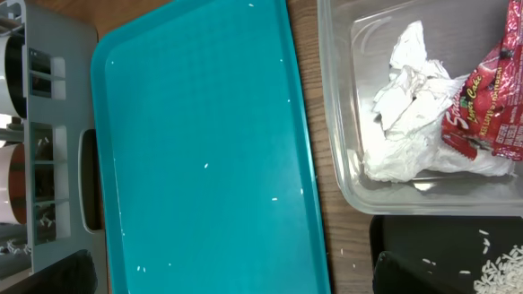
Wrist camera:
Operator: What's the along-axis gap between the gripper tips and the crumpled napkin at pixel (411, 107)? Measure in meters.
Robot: 0.144 m
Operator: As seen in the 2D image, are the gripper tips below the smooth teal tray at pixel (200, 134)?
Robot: Yes
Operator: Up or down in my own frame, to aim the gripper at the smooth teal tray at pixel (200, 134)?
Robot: Down
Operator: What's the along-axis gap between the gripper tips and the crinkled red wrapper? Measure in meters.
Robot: 0.136 m
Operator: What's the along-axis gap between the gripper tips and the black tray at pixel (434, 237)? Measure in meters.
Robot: 0.132 m
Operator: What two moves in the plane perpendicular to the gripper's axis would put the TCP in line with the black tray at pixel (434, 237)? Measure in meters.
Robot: 0.176 m right, 0.096 m down
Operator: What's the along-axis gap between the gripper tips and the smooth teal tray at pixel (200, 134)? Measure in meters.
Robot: 0.271 m
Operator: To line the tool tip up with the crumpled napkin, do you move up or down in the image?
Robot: Up
